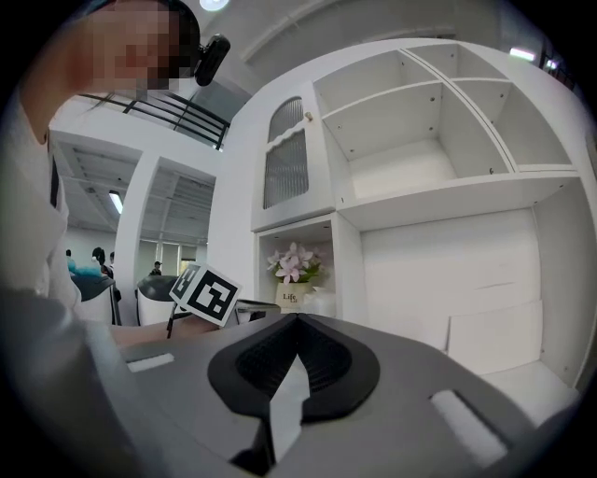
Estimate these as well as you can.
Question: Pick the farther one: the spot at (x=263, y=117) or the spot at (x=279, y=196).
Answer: The spot at (x=263, y=117).

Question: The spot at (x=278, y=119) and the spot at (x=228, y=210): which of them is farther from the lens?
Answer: The spot at (x=228, y=210).

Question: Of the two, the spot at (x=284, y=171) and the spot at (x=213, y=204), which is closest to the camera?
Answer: The spot at (x=284, y=171).

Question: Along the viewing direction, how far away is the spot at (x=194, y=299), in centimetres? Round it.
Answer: 14 cm.

